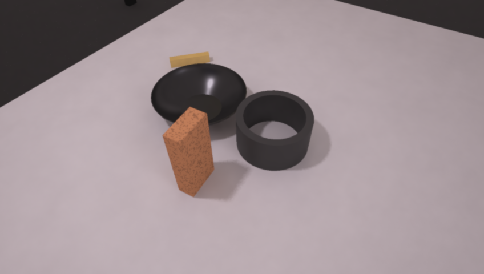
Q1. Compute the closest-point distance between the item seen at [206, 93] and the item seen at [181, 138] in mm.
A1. 34

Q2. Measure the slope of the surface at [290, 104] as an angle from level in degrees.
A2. 90

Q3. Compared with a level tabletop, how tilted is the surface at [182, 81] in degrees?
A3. 39

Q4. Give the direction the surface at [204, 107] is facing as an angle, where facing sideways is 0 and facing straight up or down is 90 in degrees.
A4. 90

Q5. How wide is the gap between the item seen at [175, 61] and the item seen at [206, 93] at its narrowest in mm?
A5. 49

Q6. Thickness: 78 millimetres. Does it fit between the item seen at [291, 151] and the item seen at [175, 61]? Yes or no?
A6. Yes.

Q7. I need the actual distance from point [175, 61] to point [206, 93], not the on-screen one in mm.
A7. 92

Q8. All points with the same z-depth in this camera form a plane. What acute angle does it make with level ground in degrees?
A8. 42

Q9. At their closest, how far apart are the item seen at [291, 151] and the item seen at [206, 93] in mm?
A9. 5

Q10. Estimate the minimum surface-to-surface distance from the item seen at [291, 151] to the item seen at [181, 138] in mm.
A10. 39

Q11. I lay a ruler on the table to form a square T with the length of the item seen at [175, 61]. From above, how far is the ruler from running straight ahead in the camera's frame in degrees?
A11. 14

